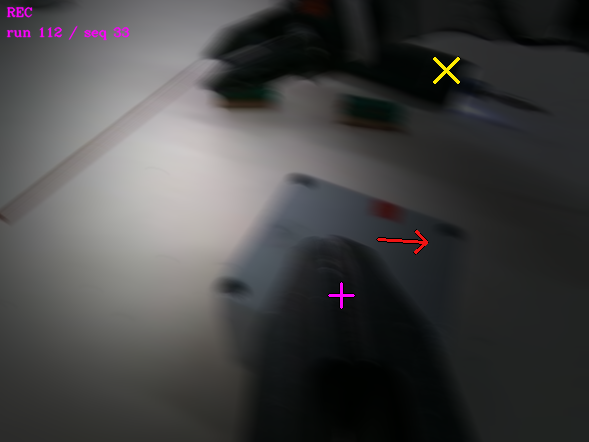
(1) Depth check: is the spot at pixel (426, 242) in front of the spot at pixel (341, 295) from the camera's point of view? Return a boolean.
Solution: False
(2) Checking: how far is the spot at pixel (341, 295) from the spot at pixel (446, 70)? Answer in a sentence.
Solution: The estimated distance from the spot at pixel (446, 70) to the spot at pixel (341, 295) is 29.7 centimetres.
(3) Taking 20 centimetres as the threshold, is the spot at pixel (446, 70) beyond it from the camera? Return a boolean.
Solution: True
